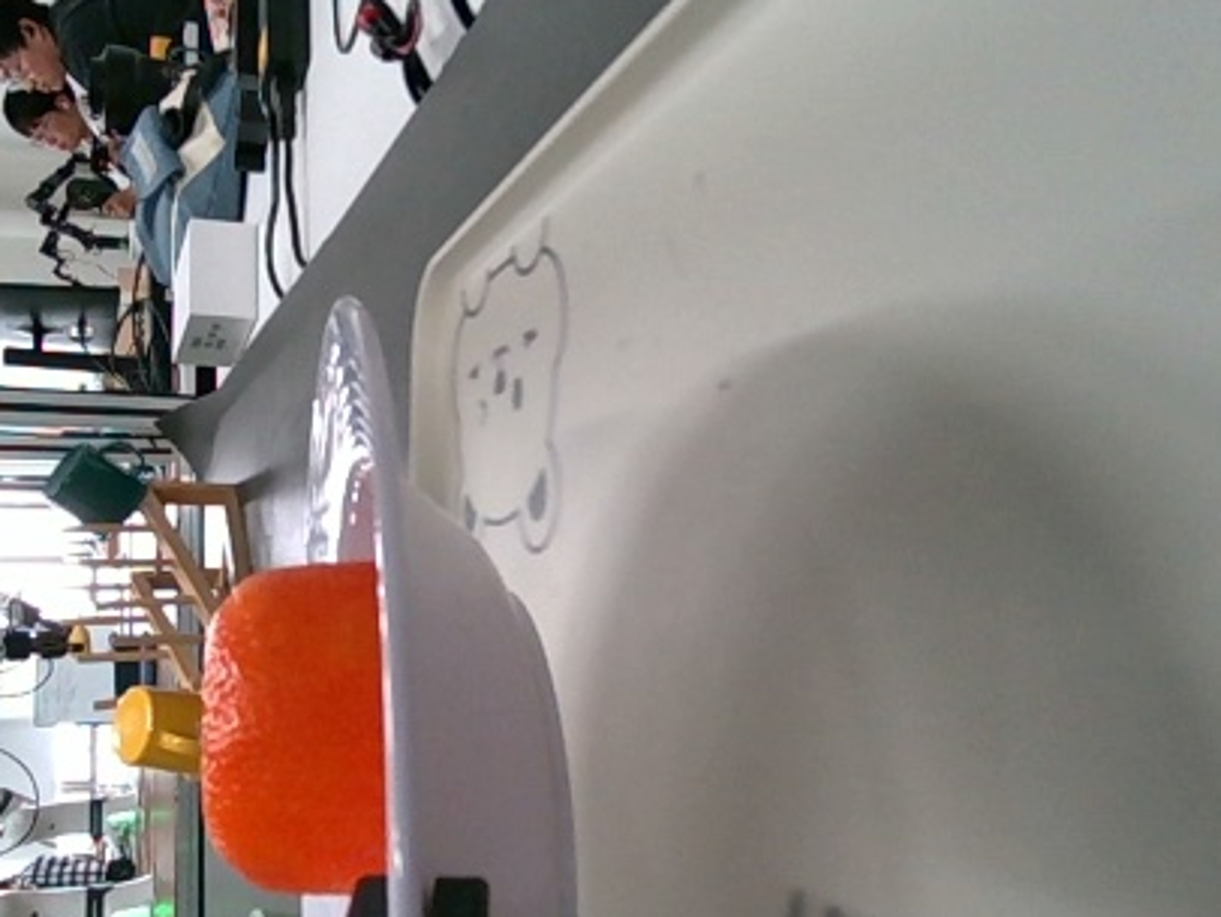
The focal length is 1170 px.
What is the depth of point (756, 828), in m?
0.221
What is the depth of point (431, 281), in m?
0.431
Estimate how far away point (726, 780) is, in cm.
23.2
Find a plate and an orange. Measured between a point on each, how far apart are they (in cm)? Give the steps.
Plate: at (476, 750), depth ~ 16.6 cm
Orange: at (296, 720), depth ~ 18.5 cm
Offset across the image ~ 2.9 cm
Depth offset = 18.5 - 16.6 = 1.9 cm
Distance = sqrt(offset across the image**2 + depth offset**2) = sqrt(2.9**2 + 1.9**2) = 3.5 cm
